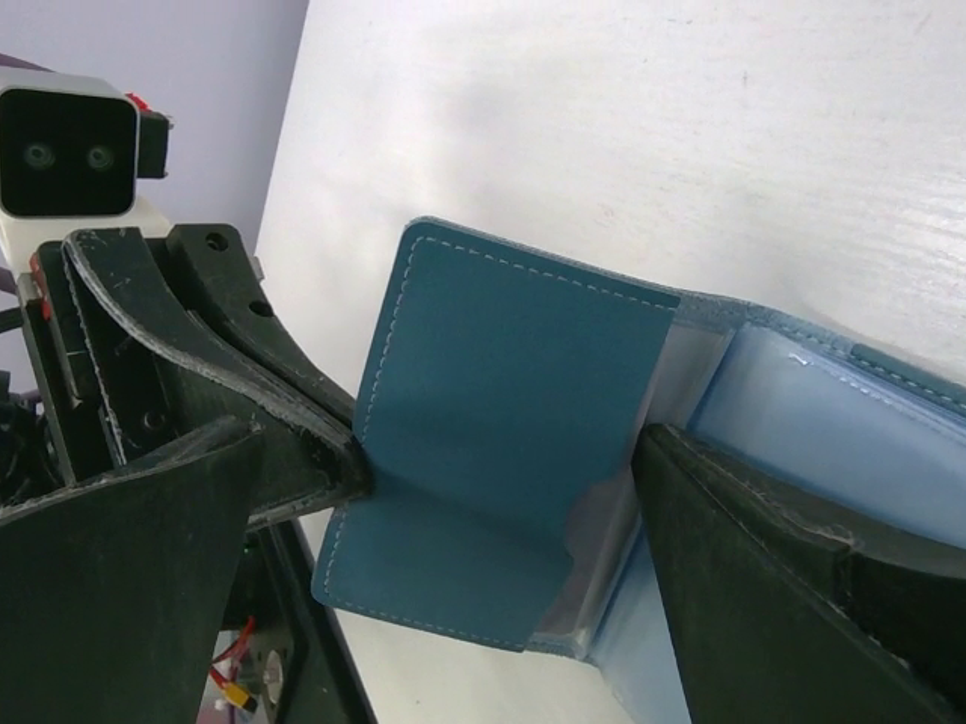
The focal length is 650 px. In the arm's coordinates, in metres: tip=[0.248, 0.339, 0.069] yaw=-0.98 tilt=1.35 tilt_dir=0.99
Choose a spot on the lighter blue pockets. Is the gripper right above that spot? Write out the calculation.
Lighter blue pockets: pixel (874, 438)
Going straight down, the gripper lands at: (441, 438)
Error right in the picture ≈ 0.069 m
Error up in the picture ≈ -0.004 m
Picture right, in the arm's axes = (cos(yaw), sin(yaw)) = (cos(-0.98), sin(-0.98)) = (0.557, -0.830)
Picture up, in the arm's axes = (-sin(yaw), cos(yaw)) = (0.830, 0.557)
Move = error right · picture right + error up · picture up = 0.069 · (0.557, -0.830) + (-0.004) · (0.830, 0.557) = (0.035, -0.059) m
Target = tip + move = (0.248, 0.339) + (0.035, -0.059) = (0.283, 0.280) m
Distance to move = √(0.035² + (-0.059)²) = 0.069 m
Lined up (within 0.02 m)? 0.069 ≥ 0.02, so no
